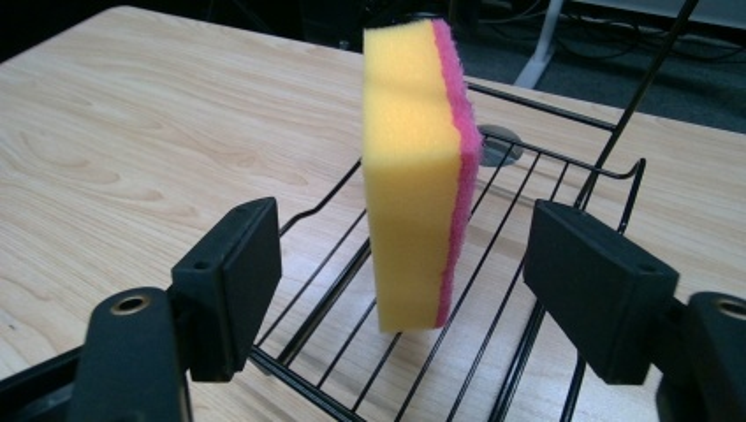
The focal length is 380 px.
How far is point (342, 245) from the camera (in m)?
0.252
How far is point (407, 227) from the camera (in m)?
0.111
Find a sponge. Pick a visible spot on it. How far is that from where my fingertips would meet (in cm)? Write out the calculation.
Where the fingertips would meet: pixel (402, 233), depth ≈ 11.2 cm
Sponge: pixel (414, 176), depth ≈ 9.7 cm
Ahead = object depth - fingertip depth = 9.7 - 11.2 = -1.5 cm
Right of the fingertips ≈ 0.2 cm
Down from the fingertips ≈ -1.5 cm
Straight-line distance = √(ahead² + right² + down²) = √((-1.5)² + 0.2² + (-1.5)²) = 2.1 cm
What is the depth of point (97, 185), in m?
0.304
